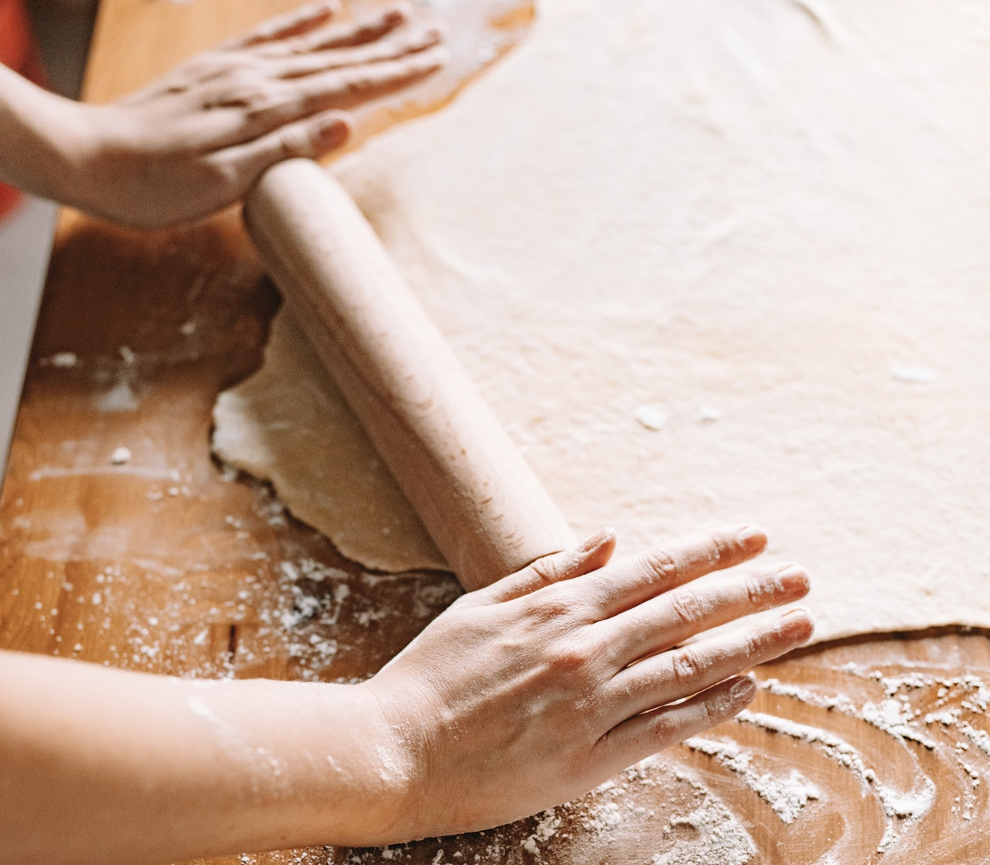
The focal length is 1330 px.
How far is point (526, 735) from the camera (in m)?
0.501
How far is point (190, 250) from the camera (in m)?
0.734
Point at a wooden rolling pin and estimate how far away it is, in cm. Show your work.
Location: (402, 377)
Edges: (268, 172), (520, 567)
Size in pixels = √((520 - 268)² + (567 - 172)²) = 469 px
Actual size ≈ 21.0 cm
Depth = focal length · actual size / size in pixels = 1330 · 21.0 / 469 = 59.6 cm
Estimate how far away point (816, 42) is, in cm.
78.5
